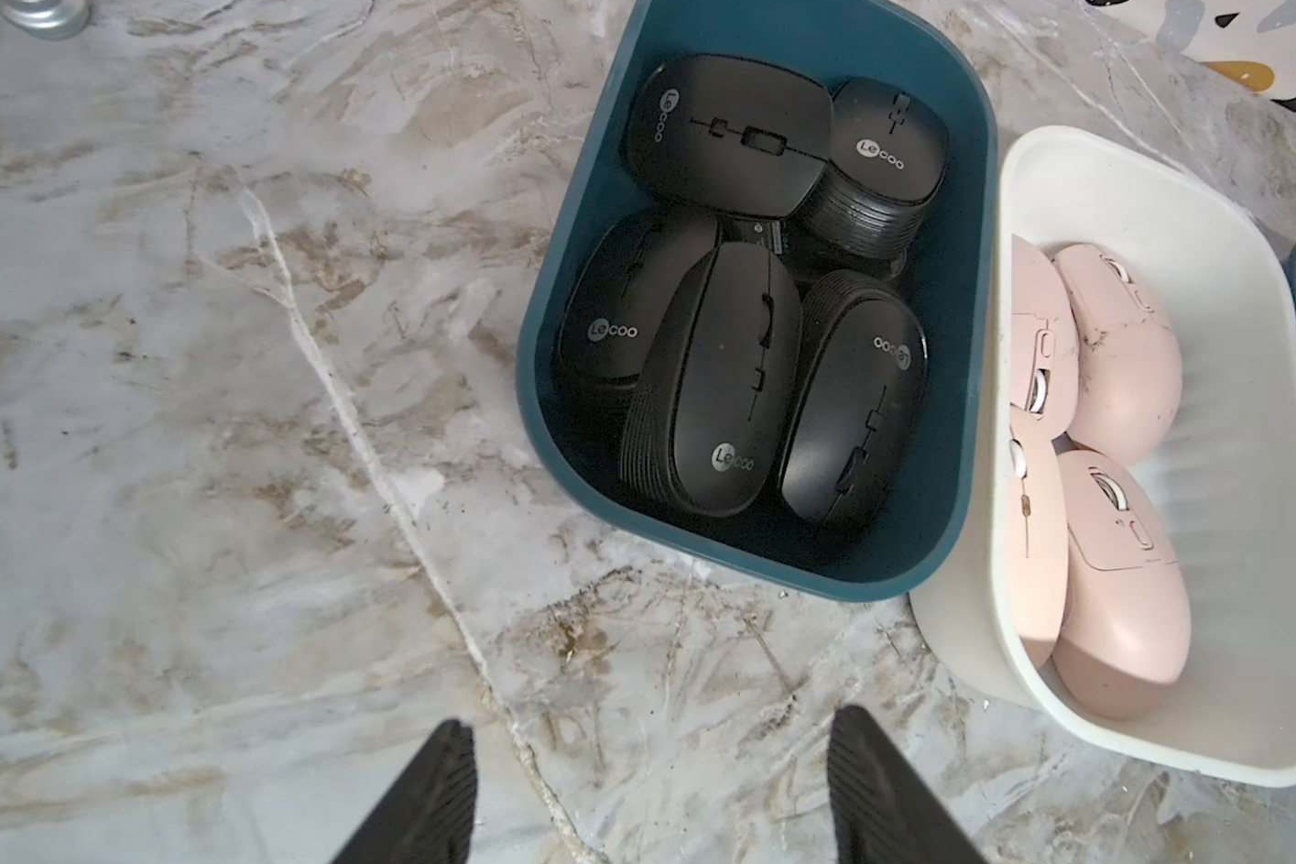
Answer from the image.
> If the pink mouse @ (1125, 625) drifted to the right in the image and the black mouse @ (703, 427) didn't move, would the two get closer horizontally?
no
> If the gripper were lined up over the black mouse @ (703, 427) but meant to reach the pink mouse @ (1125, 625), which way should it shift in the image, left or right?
right
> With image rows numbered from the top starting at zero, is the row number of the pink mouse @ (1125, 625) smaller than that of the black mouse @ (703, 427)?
no
